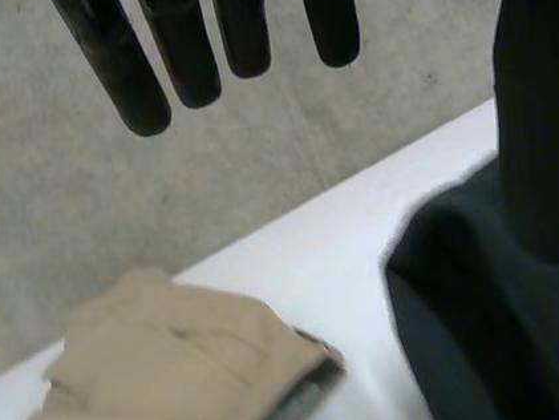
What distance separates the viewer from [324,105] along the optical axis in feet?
2.402

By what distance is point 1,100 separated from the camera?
63.3 cm

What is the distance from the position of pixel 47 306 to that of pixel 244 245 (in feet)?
0.862

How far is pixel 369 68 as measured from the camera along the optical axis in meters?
0.736

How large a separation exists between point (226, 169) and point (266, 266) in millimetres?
171

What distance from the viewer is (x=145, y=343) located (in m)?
0.455

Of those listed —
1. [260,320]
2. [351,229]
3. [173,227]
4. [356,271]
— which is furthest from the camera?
[173,227]

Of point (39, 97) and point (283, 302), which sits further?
point (39, 97)

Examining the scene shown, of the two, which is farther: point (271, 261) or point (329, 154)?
point (329, 154)

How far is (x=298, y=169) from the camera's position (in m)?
0.742

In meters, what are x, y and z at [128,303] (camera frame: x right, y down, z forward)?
(-0.154, 0.096, 0.551)

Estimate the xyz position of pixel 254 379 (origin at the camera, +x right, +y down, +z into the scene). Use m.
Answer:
(-0.017, 0.117, 0.367)

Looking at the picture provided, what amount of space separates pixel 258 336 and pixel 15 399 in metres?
0.389

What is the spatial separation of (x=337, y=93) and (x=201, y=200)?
24.2cm

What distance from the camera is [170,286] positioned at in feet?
1.808

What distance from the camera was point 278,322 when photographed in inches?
15.84

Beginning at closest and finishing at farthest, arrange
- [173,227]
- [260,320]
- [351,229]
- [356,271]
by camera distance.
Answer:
[260,320] → [356,271] → [351,229] → [173,227]

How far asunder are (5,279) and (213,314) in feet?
1.197

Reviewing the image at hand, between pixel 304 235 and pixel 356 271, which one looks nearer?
pixel 356 271

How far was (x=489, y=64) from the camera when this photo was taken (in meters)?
0.785

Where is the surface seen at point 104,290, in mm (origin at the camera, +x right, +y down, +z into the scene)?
(-229, 106, 711)

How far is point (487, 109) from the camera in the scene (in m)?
0.753

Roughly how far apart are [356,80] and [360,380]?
0.490 metres
